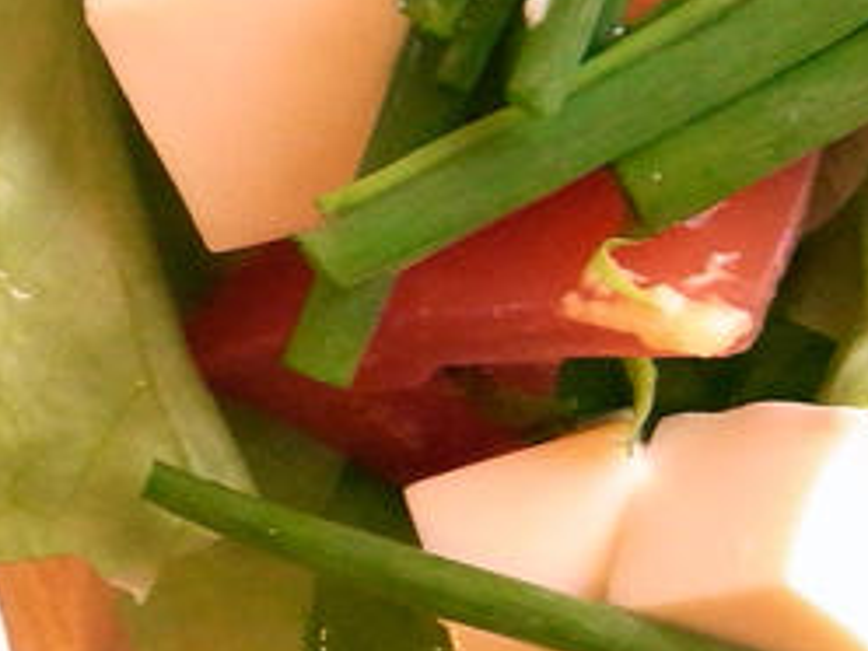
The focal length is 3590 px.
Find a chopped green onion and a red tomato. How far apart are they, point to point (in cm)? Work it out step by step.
Chopped green onion: pixel (621, 642), depth ≈ 20.9 cm
Red tomato: pixel (505, 316), depth ≈ 21.3 cm
Offset across the image ≈ 2.0 cm
Depth offset = 21.3 − 20.9 = 0.4 cm
Total distance = √(offset across the image² + depth offset²) = √(2.0² + 0.4²) = 2.0 cm
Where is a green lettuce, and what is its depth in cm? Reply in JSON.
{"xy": [43, 316], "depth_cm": 21.5}
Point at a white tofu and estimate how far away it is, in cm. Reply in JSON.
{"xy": [253, 22], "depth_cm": 21.0}
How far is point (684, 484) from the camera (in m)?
0.212
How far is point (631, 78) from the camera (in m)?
0.205
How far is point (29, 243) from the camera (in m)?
0.215
